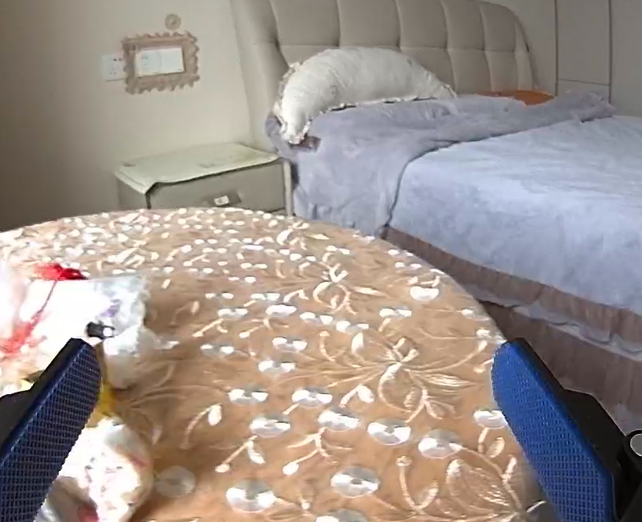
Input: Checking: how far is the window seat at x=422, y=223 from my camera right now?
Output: I can't find the window seat in this picture.
